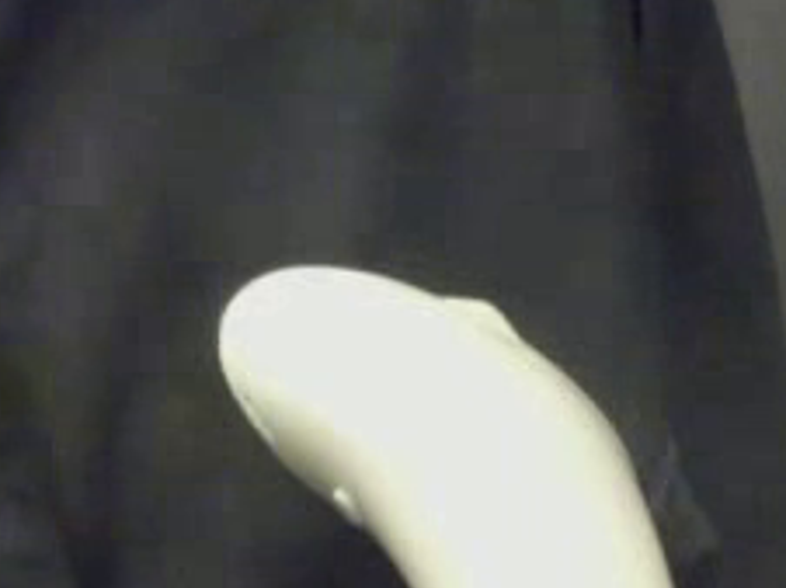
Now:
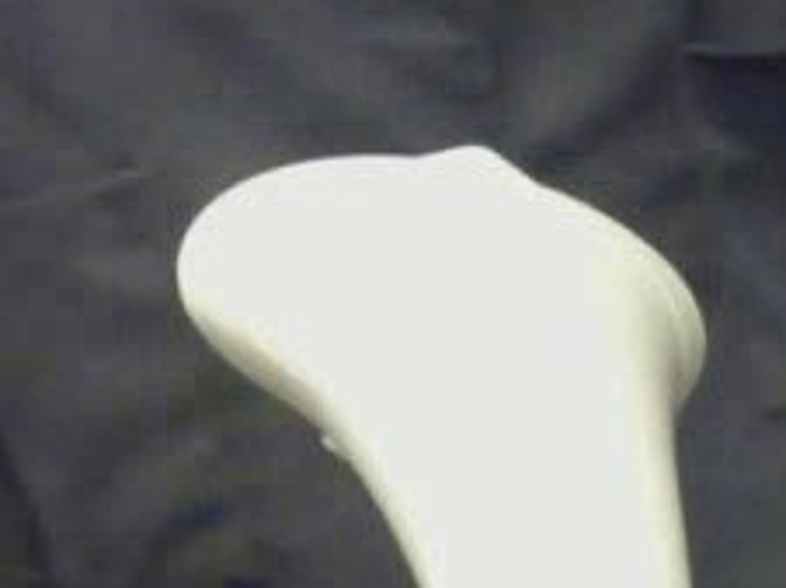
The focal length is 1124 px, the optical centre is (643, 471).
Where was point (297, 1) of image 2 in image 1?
out of view
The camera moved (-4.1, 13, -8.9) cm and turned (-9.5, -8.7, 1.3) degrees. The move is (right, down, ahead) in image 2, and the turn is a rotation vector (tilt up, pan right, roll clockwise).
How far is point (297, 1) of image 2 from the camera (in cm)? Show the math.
Same point in image 1: out of view, so can't triangulate
Depth by eye ≈ 30.2 cm
